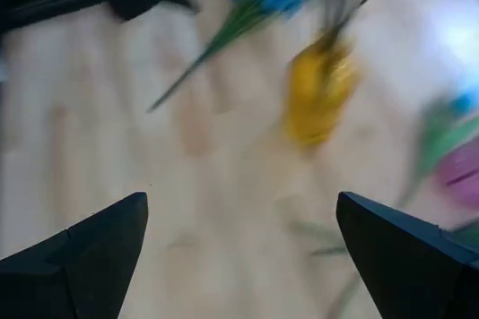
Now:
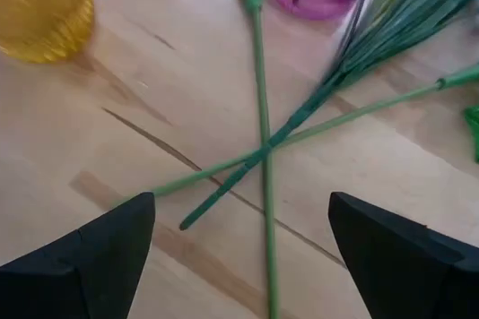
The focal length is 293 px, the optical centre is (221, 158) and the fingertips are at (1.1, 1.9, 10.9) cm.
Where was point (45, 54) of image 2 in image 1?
[305, 139]
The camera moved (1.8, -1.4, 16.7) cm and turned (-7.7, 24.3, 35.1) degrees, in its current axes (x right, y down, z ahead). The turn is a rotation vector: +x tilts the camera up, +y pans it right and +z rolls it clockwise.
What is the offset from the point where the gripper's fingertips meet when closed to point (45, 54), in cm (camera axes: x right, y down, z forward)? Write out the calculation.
Same point in image 1: (305, 139)
Lens distortion: small
Corrected for the turn = (305, 139) rotated by (7.7, -24.3, -35.1) degrees = (148, 93)
Parallax in x = 148 - 45 = 103 px
Pixels from centre = 148 - 221 = -73 px
Depth = (focal length * move right - pixels from centre * move ahead) / parallax = (293 * 1.8 - (-73) * 16.7) / 103 = (527.4 - (-1219.1)) / 103 = 1746.5 / 103 = 17.0 cm
Right of the camera ≈ -10.4 cm
Down from the camera ≈ -6.1 cm
Offset = (right, down, depth) - fingertips = (-10.4, -6.1, 17.0) - (1.1, 1.9, 10.9) = (-11.5, -8.0, 6.1) cm
Between the fingers? no
